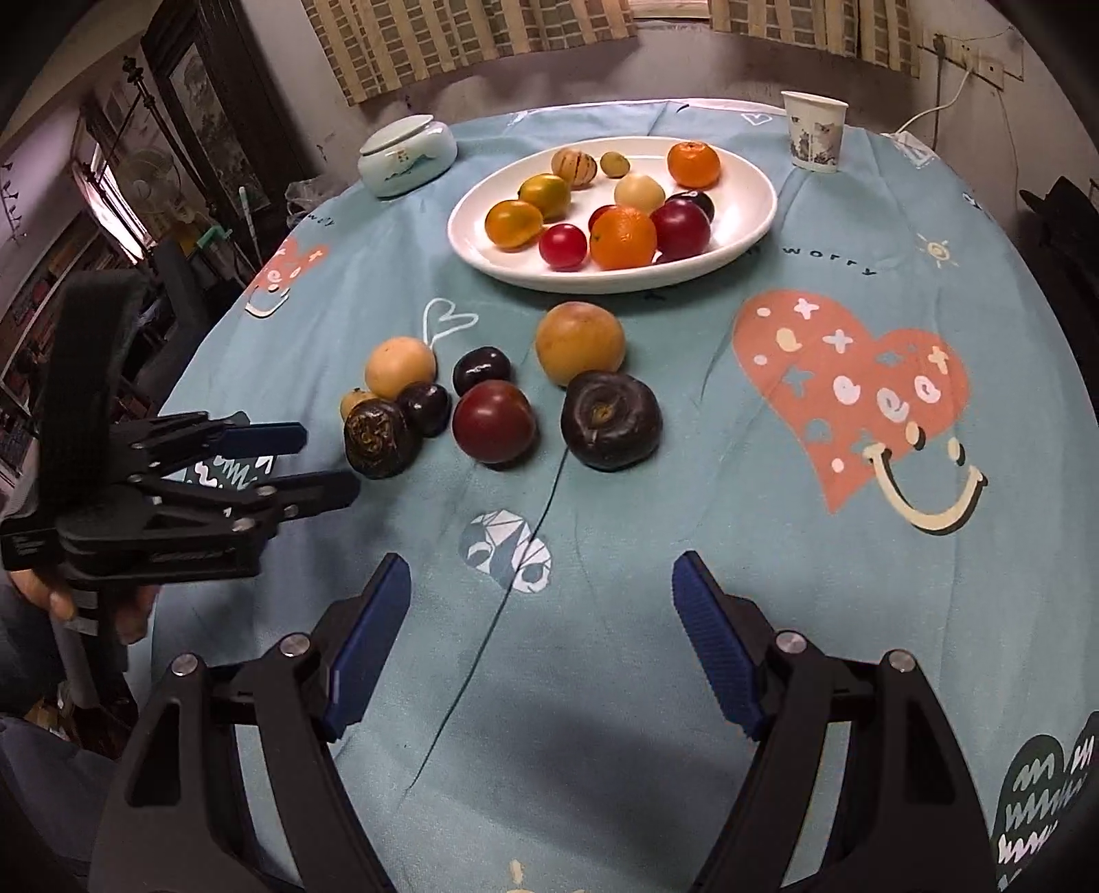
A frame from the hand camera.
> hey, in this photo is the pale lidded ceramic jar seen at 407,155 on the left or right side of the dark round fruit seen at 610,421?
Left.
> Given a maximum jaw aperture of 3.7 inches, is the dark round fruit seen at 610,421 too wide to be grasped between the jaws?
No.
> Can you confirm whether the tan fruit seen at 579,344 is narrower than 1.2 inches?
No.
